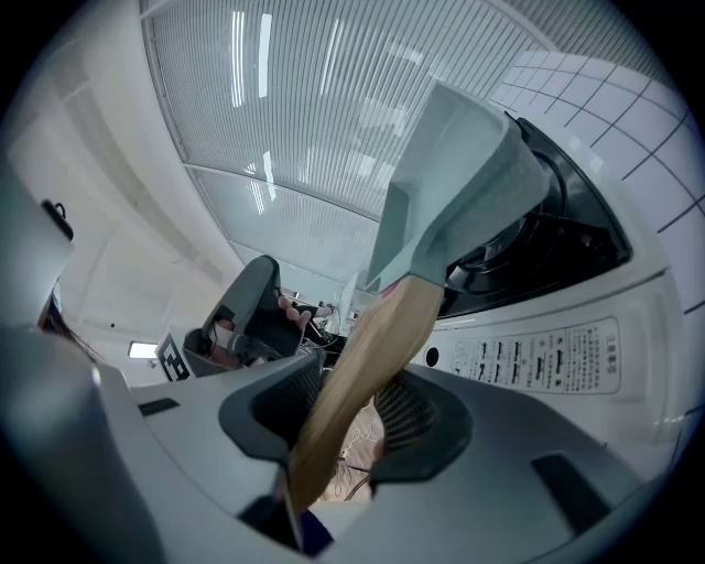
In this image, the depth of point (201, 247) is roughly 232.2 centimeters.
The distance between the lens and point (344, 130) is 55.1 centimeters.
The distance separating point (396, 147) and point (274, 334) is roughly 76.3 centimeters.
